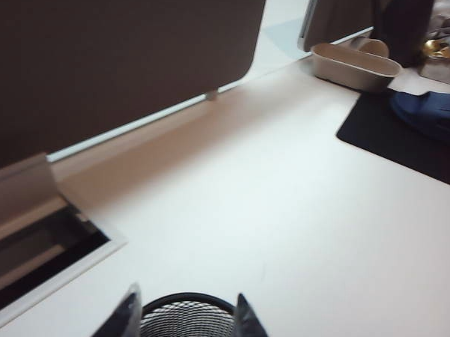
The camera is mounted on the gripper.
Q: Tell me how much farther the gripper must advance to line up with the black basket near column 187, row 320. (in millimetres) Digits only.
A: 77
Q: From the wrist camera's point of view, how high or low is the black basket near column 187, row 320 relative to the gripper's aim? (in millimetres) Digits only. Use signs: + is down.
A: 106
